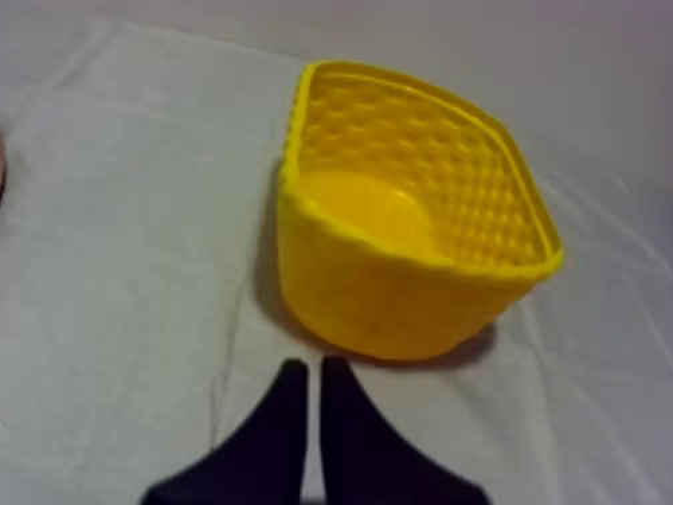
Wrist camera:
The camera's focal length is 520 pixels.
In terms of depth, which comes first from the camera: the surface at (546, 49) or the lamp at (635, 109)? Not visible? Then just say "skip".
skip
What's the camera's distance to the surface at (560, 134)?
68.2 centimeters.
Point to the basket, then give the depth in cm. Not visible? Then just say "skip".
(407, 262), 25.7 centimeters
